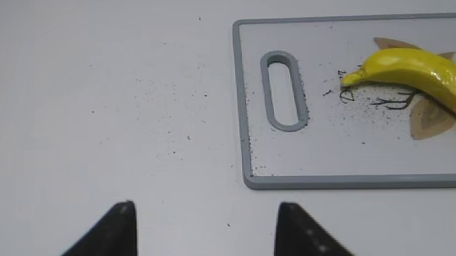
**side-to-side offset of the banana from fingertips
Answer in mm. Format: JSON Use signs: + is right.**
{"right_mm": 224}

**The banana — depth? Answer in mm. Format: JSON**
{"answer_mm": 396}

